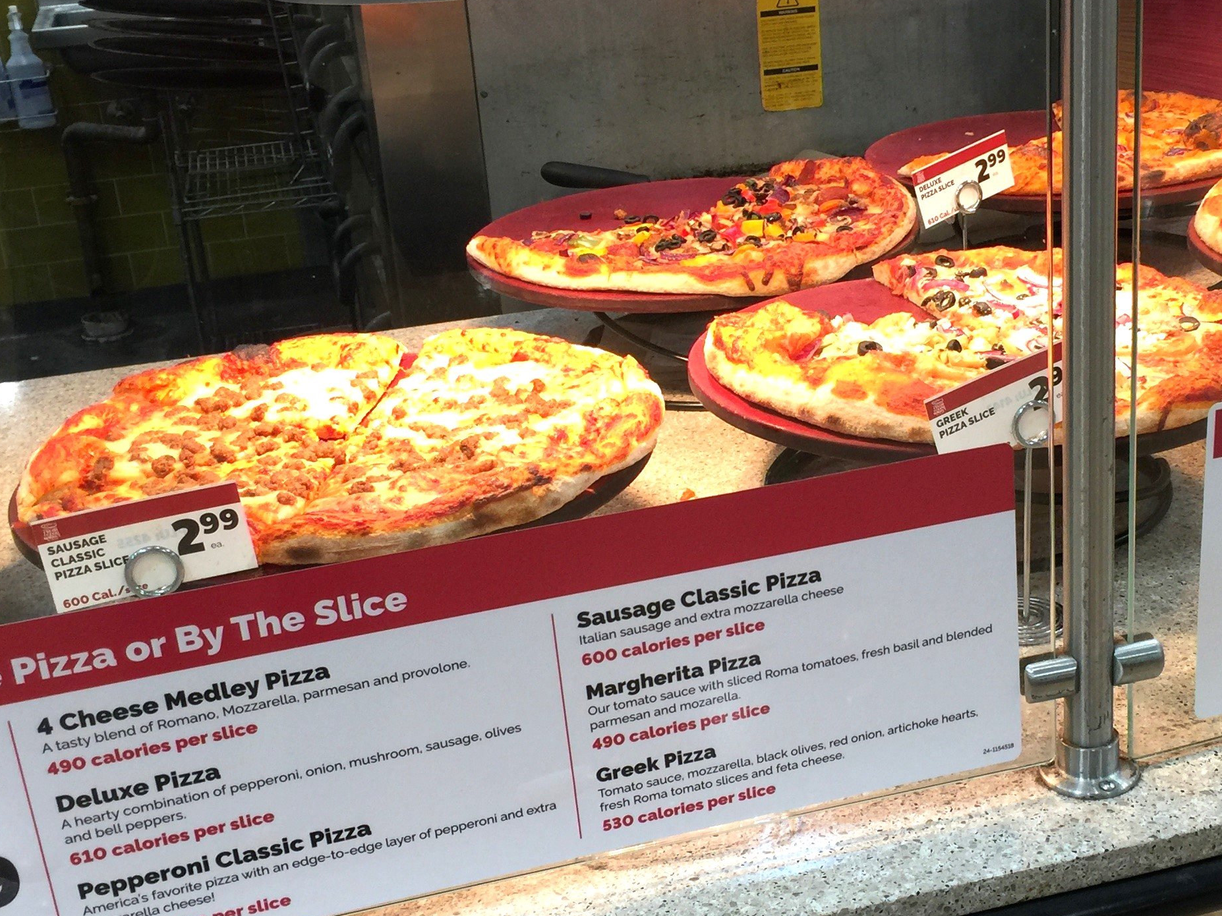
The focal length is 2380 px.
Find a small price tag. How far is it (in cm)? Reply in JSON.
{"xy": [144, 546], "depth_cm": 145.2}
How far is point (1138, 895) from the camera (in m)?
1.572
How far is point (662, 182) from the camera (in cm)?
203.4
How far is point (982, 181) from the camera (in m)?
1.762
